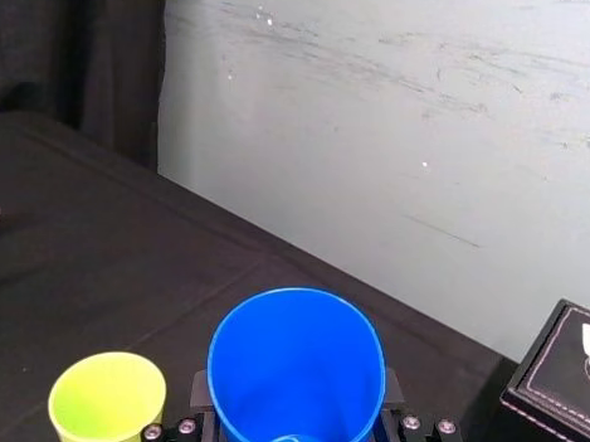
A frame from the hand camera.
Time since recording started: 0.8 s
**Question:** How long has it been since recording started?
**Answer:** 0.8 s

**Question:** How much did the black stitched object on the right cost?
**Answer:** Can't tell from the photo

**Question:** Say the depth of the spot at (x=481, y=136).
**Answer:** 66.9 centimetres.

**Question:** Tell me the distance from the viewpoint to the spot at (x=581, y=205).
**Answer:** 62.2 centimetres.

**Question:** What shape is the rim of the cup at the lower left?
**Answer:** Round

**Question:** Determine the additional camera distance of the yellow-green cup at (x=107, y=426) over the blue cup at (x=295, y=387).
**Answer:** 11.8 centimetres.

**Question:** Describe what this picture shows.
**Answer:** A blue cup sits between the gripper's fingers, with a yellow-green cup to its left and a black stitched box to the right, on a dark cloth in front of a scuffed grey wall.

